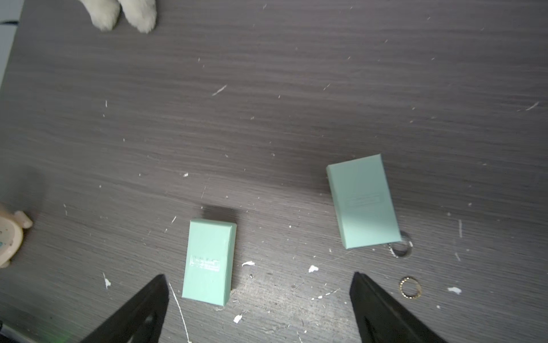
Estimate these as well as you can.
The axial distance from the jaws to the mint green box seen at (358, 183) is 106 millimeters.
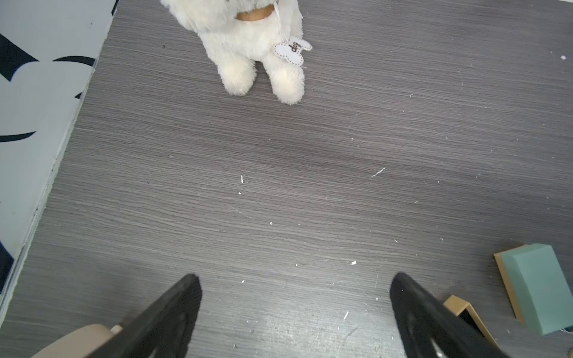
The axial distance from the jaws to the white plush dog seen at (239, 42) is 186 millimeters.
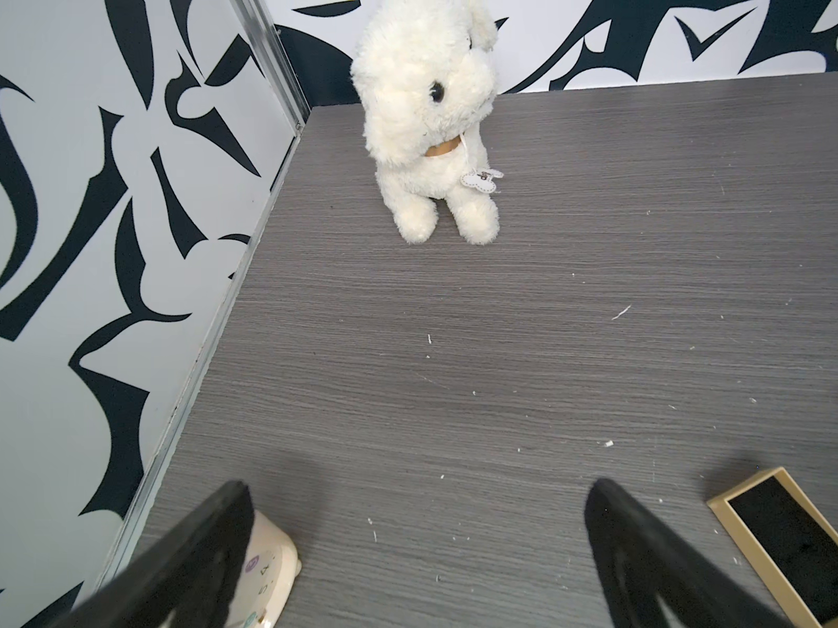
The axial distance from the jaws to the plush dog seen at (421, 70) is 237 millimeters.
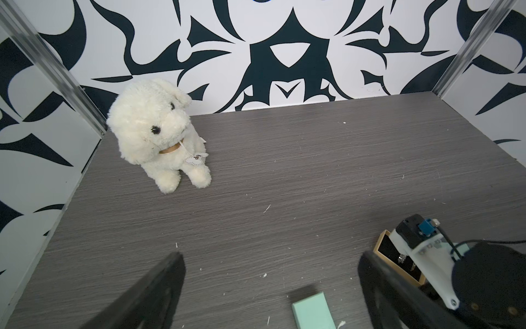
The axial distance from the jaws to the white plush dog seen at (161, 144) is 231 millimeters.
